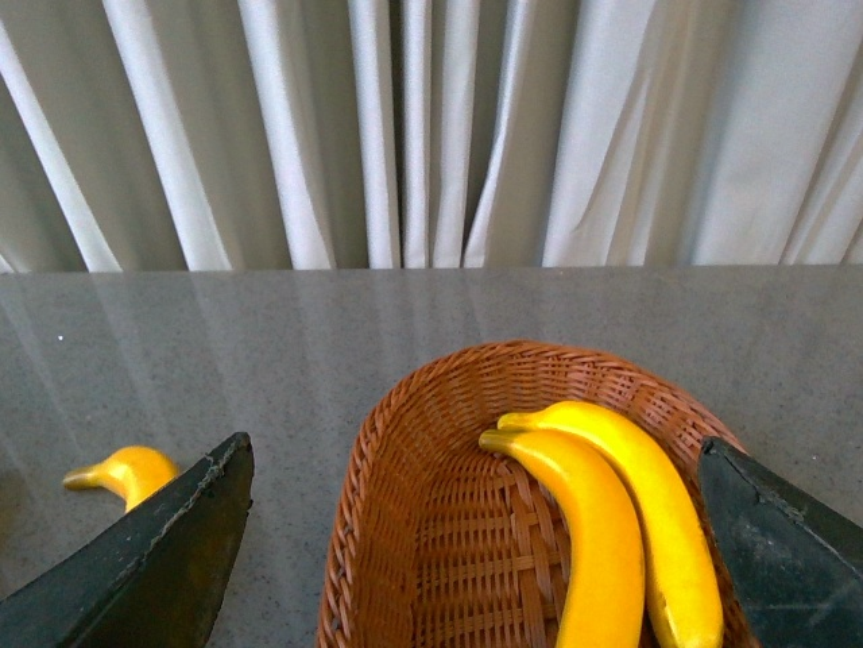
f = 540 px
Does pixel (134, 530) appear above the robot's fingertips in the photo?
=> no
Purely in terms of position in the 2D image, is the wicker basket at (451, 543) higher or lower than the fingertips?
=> lower
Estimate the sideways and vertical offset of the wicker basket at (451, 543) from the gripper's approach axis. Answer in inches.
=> 0.1 inches to the right, then 8.4 inches down
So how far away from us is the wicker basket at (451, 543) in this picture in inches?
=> about 13.1 inches
